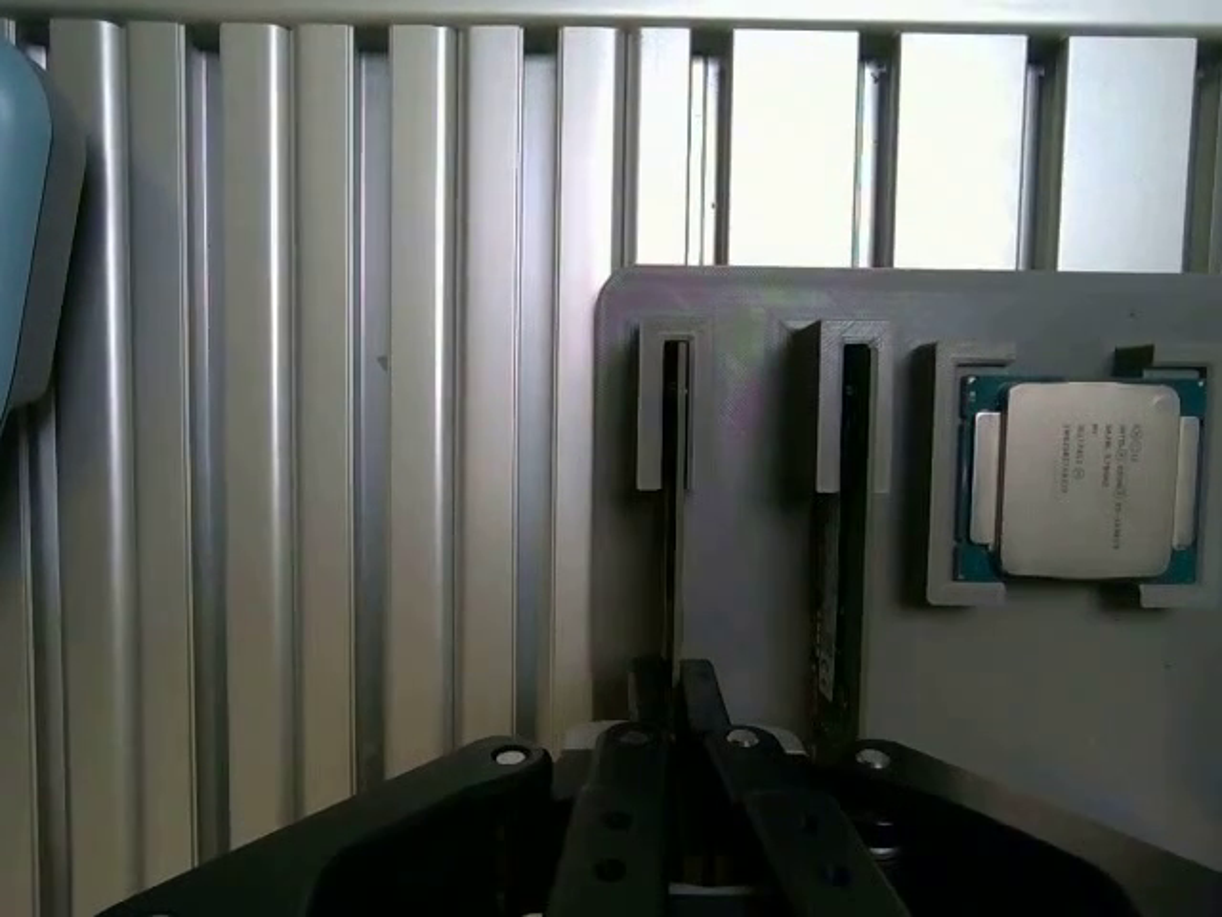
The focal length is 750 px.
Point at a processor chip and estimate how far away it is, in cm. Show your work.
Location: (1093, 447)
Opposite edges: (1086, 577), (1093, 382)
Size in pixels = √((1093 - 1086)² + (577 - 382)²) = 195 px
Actual size ≈ 4.2 cm
Distance = focal length · actual size / size in pixels = 750 · 4.2 / 195 = 16.2 cm
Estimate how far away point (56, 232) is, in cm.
15.8
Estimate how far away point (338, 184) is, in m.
0.18
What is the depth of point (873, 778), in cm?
9.7
